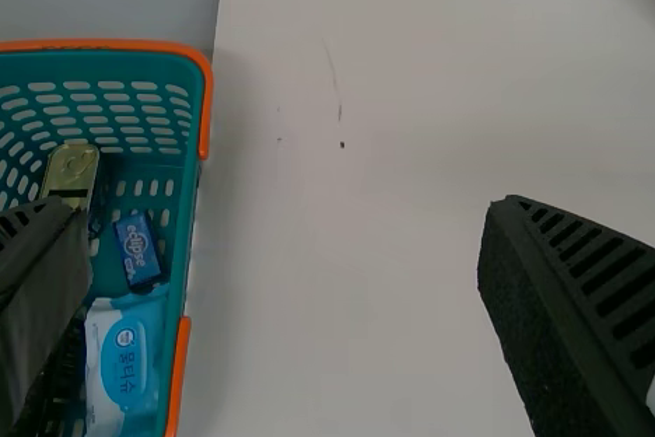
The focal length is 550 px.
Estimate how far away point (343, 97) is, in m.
0.523
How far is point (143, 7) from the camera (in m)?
0.641
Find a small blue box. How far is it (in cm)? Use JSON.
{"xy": [133, 229], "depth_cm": 58.3}
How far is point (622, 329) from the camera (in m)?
0.077
